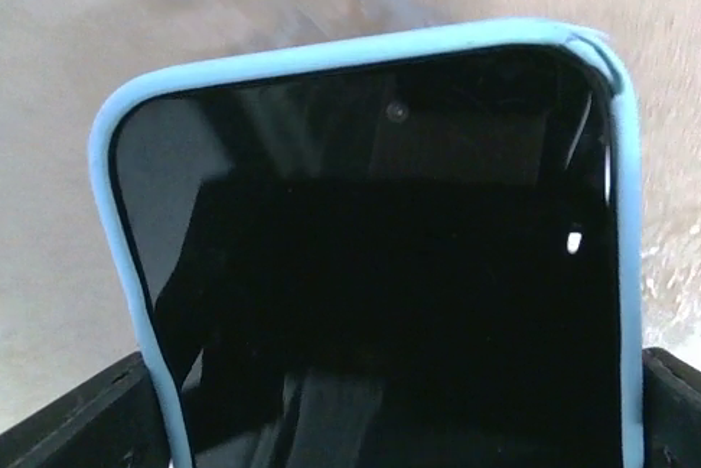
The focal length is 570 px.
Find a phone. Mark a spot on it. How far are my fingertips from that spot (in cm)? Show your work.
Where the fingertips would meet: pixel (397, 382), depth ~ 9.5 cm
Phone: pixel (374, 237), depth ~ 8.2 cm
Forward = object depth - fingertip depth = 8.2 - 9.5 = -1.3 cm
Right of the fingertips ~ -0.4 cm
Down from the fingertips ~ -2.6 cm
Total distance = sqrt(forward**2 + right**2 + down**2) = sqrt((-1.3)**2 + (-0.4)**2 + (-2.6)**2) = 2.9 cm
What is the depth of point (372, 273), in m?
0.083
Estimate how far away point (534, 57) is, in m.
0.072
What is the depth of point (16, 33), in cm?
11.9
